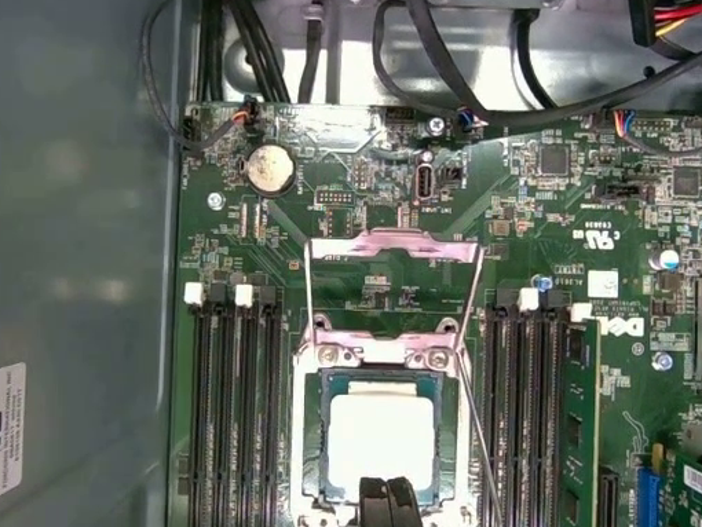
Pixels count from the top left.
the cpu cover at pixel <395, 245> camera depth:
23.3 cm.
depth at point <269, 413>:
23.2 cm.
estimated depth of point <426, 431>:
22.4 cm.
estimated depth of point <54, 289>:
14.7 cm.
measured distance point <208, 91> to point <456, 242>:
13.4 cm.
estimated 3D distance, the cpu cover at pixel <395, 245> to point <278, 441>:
9.7 cm.
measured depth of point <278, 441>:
23.2 cm.
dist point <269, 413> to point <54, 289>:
11.2 cm.
